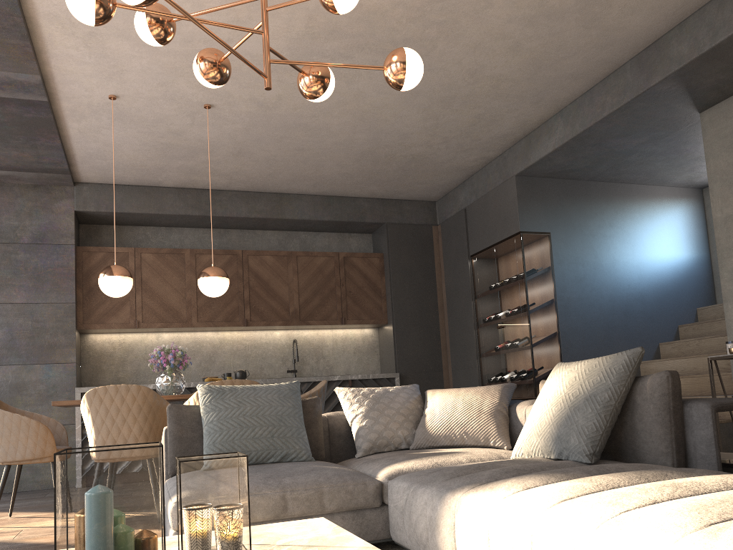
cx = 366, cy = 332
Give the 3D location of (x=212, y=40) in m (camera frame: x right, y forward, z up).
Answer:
(-1.01, 4.14, 1.92)

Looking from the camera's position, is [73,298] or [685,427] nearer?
[685,427]

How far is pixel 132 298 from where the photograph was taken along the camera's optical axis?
21.7 ft

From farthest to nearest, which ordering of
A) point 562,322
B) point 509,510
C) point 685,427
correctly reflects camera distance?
1. point 562,322
2. point 685,427
3. point 509,510

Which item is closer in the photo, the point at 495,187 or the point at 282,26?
the point at 282,26

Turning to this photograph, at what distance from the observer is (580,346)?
20.3ft

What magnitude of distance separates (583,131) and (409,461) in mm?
3661

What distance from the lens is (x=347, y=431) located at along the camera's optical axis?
3.46 m

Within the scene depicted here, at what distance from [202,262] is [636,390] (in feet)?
17.9

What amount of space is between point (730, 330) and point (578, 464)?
10.9 ft

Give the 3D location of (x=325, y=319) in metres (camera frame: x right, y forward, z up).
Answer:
(-0.48, 7.31, 0.16)

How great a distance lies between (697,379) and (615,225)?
6.19ft

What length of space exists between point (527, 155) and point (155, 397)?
4091 mm

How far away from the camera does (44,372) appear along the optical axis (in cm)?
615

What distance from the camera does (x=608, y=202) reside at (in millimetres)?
6529

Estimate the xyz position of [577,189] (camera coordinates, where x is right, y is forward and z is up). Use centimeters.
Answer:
(214, 642, 146)

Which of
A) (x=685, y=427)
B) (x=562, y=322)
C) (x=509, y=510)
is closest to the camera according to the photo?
(x=509, y=510)

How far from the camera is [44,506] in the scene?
483cm

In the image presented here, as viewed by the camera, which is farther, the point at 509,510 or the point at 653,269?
the point at 653,269

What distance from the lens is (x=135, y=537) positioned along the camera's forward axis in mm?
1237

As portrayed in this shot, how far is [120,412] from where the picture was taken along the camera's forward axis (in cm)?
377

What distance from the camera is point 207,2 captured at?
3758 millimetres

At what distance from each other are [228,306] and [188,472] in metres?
5.73
